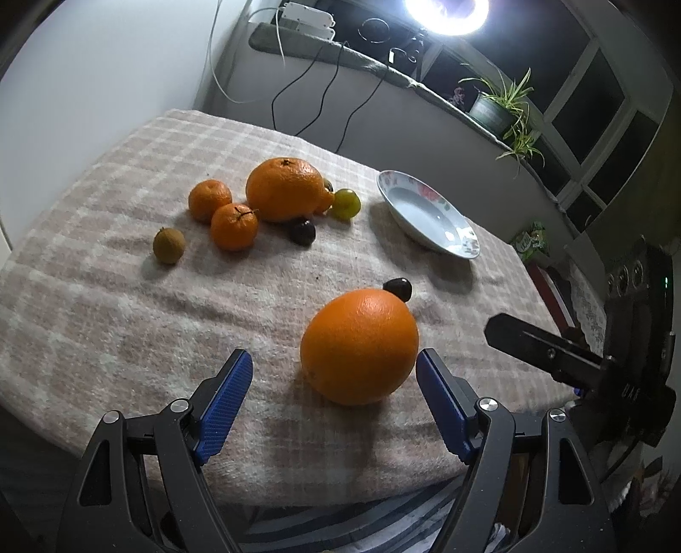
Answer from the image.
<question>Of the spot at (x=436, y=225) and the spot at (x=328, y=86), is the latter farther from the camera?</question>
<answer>yes</answer>
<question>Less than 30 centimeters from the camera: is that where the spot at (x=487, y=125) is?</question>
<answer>no</answer>
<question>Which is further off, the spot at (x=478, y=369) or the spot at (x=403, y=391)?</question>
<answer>I'd go with the spot at (x=478, y=369).</answer>
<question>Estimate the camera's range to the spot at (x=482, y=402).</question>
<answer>I'd say 7.2 centimeters.</answer>
